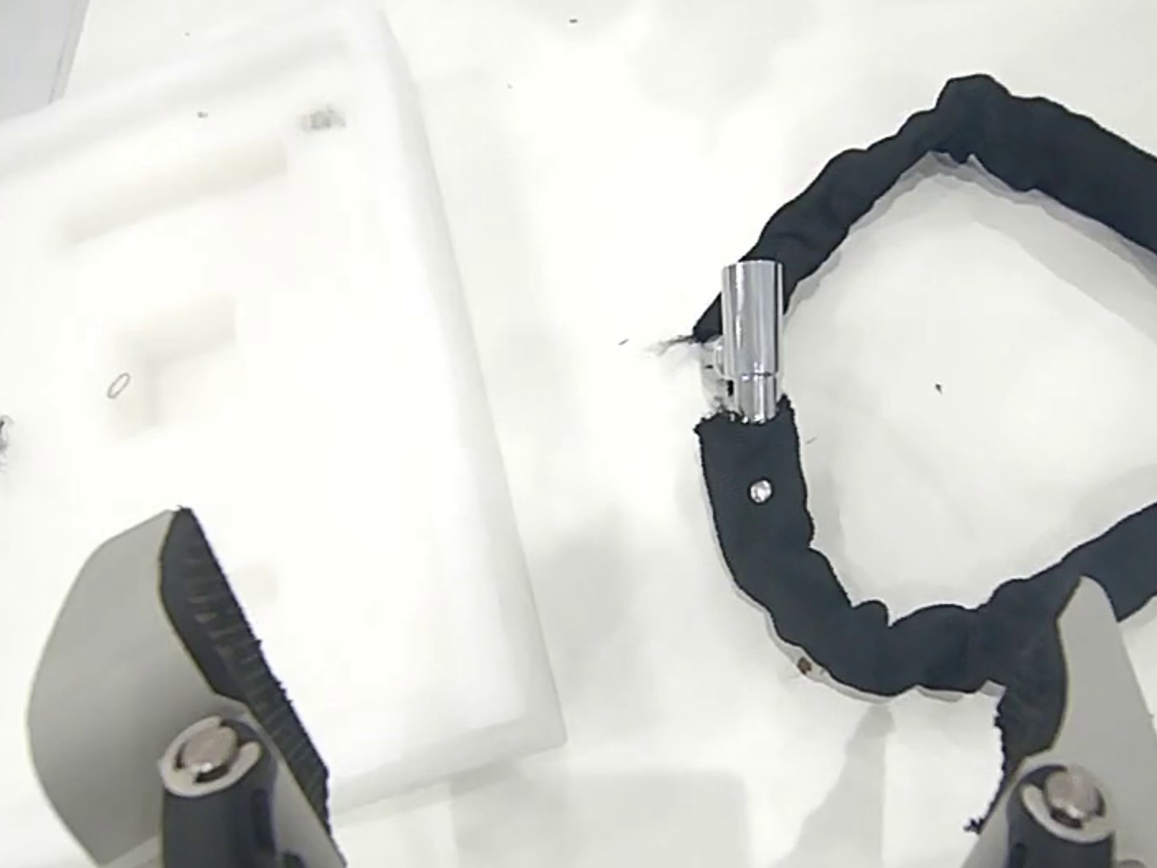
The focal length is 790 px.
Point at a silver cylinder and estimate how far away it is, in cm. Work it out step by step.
Pixel: (748, 362)
Endpoints: (750, 261), (750, 419)
Span in the image = 419 - 261 = 158 px
Real span: about 4.9 cm
Depth = focal length * real span / span in the image = 790 * 4.9 / 158 = 24.5 cm
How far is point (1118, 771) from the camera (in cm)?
8.9
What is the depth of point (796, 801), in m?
0.226
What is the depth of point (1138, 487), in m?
0.245
